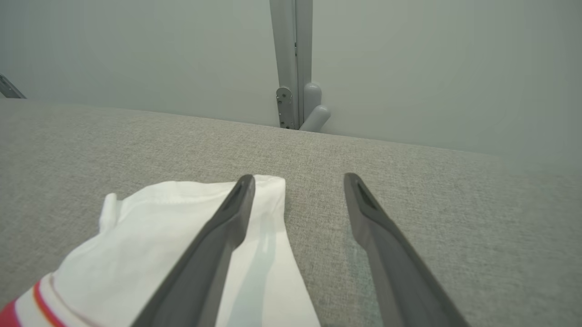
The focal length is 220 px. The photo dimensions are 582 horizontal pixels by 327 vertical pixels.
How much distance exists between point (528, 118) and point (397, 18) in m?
0.343

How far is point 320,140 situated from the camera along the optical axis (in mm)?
223

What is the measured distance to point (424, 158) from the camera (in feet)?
0.674

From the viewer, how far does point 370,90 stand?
1.517 feet

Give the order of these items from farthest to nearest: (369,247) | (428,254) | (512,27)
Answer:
(512,27) → (428,254) → (369,247)

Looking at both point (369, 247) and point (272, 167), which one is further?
point (272, 167)

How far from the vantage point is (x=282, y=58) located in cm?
45.0

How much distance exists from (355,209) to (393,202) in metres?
0.097

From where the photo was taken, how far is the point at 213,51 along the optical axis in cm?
45.9

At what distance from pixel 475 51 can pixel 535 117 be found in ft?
0.681

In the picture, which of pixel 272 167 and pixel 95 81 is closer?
pixel 272 167

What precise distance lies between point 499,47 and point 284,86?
1.267ft

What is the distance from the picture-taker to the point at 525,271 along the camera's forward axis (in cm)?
13.1

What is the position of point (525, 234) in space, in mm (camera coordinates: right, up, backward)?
(165, -50, -148)

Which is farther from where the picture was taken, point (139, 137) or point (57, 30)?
point (57, 30)

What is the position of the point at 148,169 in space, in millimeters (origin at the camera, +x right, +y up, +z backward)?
(-124, -5, -195)

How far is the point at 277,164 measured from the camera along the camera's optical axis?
0.200 metres

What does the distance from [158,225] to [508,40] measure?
1.751ft

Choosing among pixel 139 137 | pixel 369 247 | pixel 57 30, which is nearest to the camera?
pixel 369 247

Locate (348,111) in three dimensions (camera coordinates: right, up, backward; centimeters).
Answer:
(13.5, 11.7, -51.3)

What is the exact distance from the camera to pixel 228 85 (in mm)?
513

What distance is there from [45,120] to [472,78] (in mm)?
656

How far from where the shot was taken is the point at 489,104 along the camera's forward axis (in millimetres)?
425
